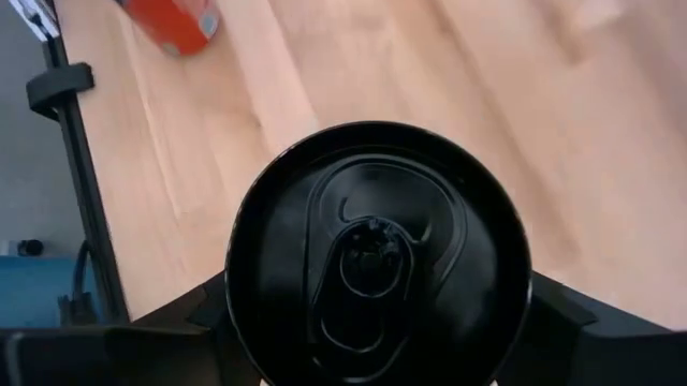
Distance of the black lid at x=375, y=257 relative to the point at x=619, y=264? Measure in millimetres. Format: JSON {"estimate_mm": 264}
the depth at the black lid at x=375, y=257? Measure in millimetres. Format: JSON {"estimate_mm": 72}
Please report the distance between the lens and the point at x=63, y=120. Measure in millimetres. Format: JSON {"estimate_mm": 313}
I need the actual distance from the point at x=129, y=305 to the point at x=526, y=286, not the on-screen one. Measure in millimetres. Format: JSON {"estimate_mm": 296}
From where this photo was taken, how far away is the point at x=395, y=167? Measure in millimetres. Format: JSON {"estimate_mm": 77}
